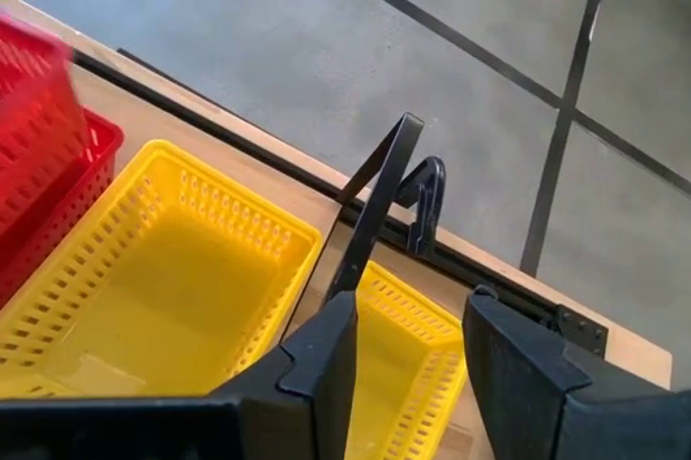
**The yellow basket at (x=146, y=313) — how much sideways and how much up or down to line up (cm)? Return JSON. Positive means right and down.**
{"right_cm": -15.8, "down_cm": 8.6}

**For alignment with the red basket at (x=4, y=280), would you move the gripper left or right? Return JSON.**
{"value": "left"}

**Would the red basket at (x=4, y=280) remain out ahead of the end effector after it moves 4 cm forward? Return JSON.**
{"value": true}

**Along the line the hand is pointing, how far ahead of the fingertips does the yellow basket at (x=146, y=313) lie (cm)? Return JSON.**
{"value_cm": 14.1}

